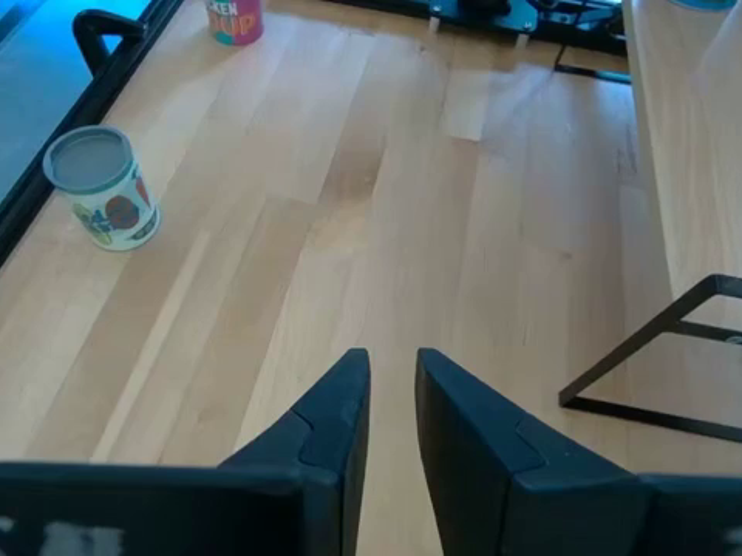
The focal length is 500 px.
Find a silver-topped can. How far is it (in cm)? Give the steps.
Pixel: (90, 162)
Endpoints: (72, 211), (137, 163)
Span in the image = sqrt((137 - 72)**2 + (211 - 163)**2) = 81 px
Physical span ~ 6.2 cm
Distance from the camera = focal length * physical span / span in the image = 500 * 6.2 / 81 = 38.3 cm
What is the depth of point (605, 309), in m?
0.427
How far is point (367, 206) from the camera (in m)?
0.472
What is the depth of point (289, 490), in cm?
3.5
